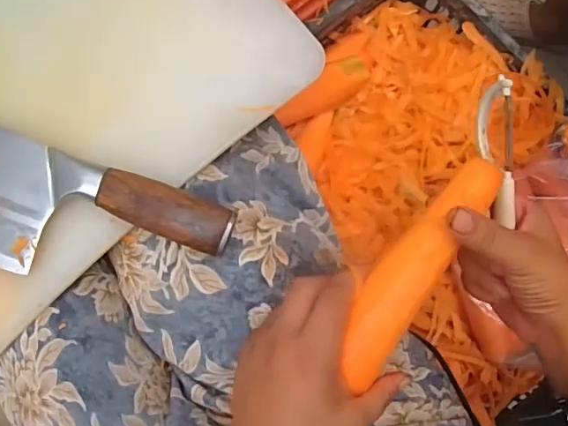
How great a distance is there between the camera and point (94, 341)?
370mm

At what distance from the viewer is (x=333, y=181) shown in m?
0.586

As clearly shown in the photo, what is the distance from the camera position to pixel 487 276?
0.335 m

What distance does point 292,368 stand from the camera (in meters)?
0.301

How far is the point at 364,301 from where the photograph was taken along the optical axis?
31.9cm

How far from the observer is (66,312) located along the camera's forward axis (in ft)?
1.198

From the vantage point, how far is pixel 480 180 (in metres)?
0.315

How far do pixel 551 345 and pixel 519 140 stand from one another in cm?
28.0

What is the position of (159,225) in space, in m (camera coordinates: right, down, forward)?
(-0.078, 0.007, 0.334)

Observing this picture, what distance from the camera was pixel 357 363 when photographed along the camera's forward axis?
1.048 feet

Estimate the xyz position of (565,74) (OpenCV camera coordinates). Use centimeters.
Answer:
(49.2, -25.9, 85.3)

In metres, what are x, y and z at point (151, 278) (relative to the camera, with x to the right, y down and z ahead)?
(-0.095, 0.045, 0.376)

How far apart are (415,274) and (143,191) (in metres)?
0.174

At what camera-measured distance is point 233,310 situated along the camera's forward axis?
0.368 metres
